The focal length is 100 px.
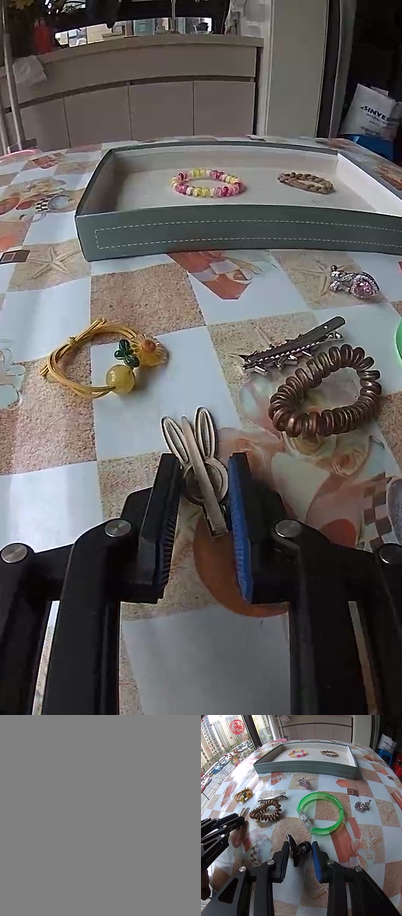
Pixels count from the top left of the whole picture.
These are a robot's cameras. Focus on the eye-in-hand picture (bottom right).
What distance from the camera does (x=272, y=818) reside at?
15.4 cm

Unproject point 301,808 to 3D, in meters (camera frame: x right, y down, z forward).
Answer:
(0.001, -0.012, 0.151)

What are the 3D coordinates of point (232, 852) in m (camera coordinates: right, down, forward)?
(-0.130, 0.069, 0.134)

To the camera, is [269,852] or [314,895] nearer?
[314,895]

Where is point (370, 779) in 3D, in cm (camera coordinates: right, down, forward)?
(18.4, -10.0, 19.3)

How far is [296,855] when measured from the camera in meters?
0.113

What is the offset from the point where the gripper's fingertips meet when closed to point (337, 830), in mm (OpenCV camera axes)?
(55, -21, 8)

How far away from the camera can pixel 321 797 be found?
16.6 centimetres

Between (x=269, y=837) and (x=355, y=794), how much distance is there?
0.602 ft

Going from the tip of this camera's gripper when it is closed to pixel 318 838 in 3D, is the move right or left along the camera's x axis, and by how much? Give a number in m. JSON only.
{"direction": "right", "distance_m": 0.026}

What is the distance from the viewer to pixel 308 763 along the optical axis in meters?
0.197

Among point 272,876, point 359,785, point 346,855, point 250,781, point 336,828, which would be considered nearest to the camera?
point 272,876

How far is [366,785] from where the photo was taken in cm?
18.1

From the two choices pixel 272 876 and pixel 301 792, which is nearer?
pixel 272 876

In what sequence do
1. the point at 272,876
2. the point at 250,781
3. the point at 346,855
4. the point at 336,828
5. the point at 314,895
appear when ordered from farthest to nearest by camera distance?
the point at 250,781
the point at 336,828
the point at 346,855
the point at 314,895
the point at 272,876

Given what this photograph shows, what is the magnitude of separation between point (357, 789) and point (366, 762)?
195 mm

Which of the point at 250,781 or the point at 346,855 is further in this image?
the point at 250,781

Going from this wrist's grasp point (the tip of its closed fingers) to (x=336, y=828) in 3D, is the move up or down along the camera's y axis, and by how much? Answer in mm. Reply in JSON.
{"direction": "up", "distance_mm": 23}

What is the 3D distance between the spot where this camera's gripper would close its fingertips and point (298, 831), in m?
0.025

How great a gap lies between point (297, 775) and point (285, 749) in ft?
0.827

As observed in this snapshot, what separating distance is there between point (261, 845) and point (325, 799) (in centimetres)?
13.5

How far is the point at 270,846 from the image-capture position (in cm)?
13.5

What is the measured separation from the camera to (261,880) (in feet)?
0.164

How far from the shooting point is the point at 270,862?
0.071 metres

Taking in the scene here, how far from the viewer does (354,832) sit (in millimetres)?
129

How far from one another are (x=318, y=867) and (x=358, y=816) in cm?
11.9

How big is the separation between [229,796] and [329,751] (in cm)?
37.2
